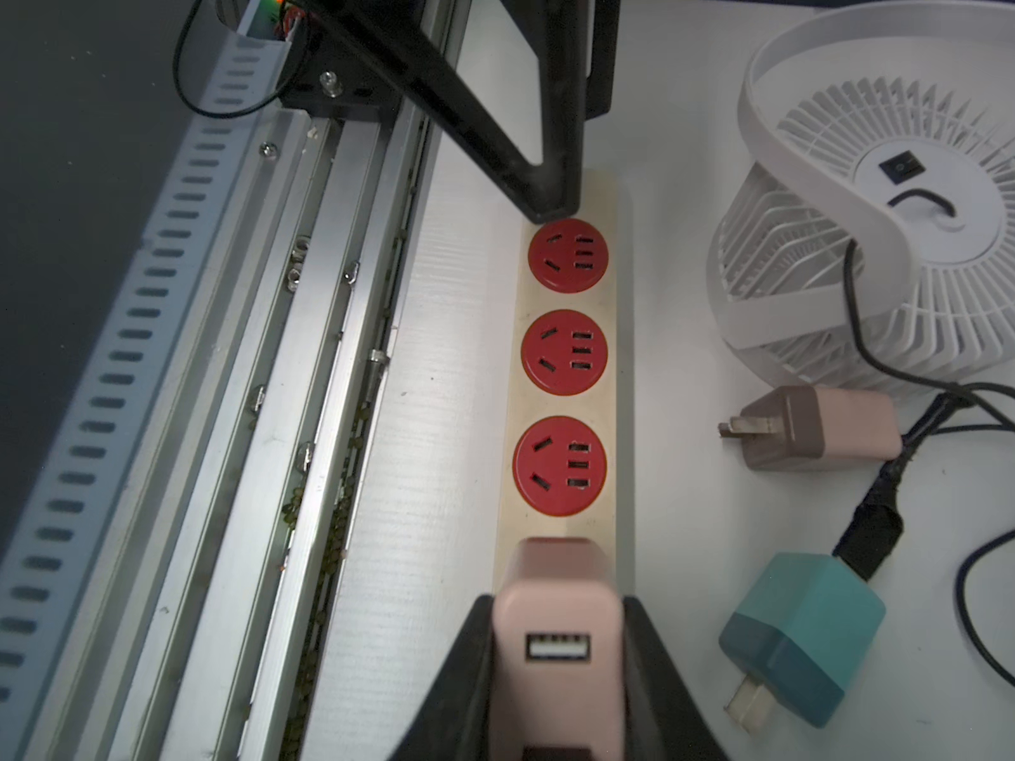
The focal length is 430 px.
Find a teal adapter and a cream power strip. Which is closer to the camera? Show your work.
Teal adapter: pixel (807, 632), depth ≈ 14.2 cm
Cream power strip: pixel (566, 296), depth ≈ 19.2 cm
Comparison: 14.2 < 19.2
Closer to the camera: teal adapter
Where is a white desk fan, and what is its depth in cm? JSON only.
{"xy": [933, 264], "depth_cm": 15.7}
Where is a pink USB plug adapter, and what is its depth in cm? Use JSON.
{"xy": [557, 593], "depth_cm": 7.8}
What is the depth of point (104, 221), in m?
0.232
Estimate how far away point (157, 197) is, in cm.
23.8
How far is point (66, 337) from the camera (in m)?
0.211
